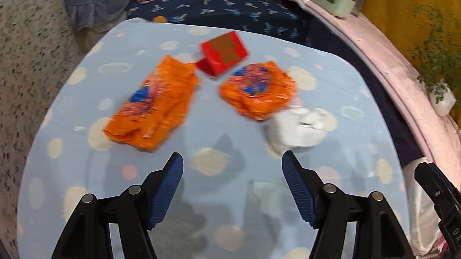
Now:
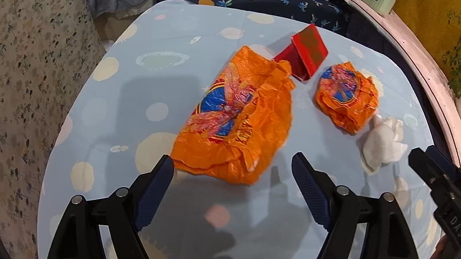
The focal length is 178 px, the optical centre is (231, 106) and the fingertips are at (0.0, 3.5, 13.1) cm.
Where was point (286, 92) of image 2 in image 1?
[190, 87]
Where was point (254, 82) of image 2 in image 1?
[169, 81]
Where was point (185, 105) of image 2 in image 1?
[122, 99]
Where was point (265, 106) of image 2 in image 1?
[172, 97]
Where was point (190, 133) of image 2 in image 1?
[121, 116]
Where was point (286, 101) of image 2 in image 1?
[188, 93]
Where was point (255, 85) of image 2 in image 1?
[171, 83]
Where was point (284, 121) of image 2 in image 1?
[184, 108]
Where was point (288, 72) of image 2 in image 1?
[190, 71]
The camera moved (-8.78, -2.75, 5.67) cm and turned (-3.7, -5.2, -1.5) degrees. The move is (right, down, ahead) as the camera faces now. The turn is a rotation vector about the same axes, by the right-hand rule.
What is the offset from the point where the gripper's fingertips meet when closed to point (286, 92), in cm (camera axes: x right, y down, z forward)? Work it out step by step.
Same point in image 1: (190, 87)
Lens distortion: small
Corrected for the turn = (190, 87) rotated by (3.7, 5.2, 1.5) degrees = (207, 75)
Shift in x = 207 - 286 = -79 px
Pixels from centre = 207 - 231 = -24 px
Depth = (focal length · move right - pixels from centre · move ahead) / shift = (178 · (-8.78) - (-24) · 5.67) / (-79) = (-1562.84 - (-136.08)) / (-79) = -1426.76 / (-79) = 18.1 cm
Right of the camera ≈ 5.8 cm
Down from the camera ≈ -1.4 cm
From the fingertips = (right, down, depth) - fingertips = (5.8, -1.4, 18.1) - (0.0, 3.5, 13.1) = (5.8, -4.9, 5.0) cm
Would the fingertips close on that exact spot? no
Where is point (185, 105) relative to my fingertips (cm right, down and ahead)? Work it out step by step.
Same point in image 1: (122, 99)
Lens distortion: too large to triangulate
Depth ≈ 17.9 cm
Right of the camera ≈ -4.8 cm
Down from the camera ≈ -0.1 cm
From the fingertips = (right, down, depth) - fingertips = (-4.8, -0.1, 17.9) - (0.0, 3.5, 13.1) = (-4.8, -3.6, 4.8) cm
Would the fingertips close on that exact spot? no
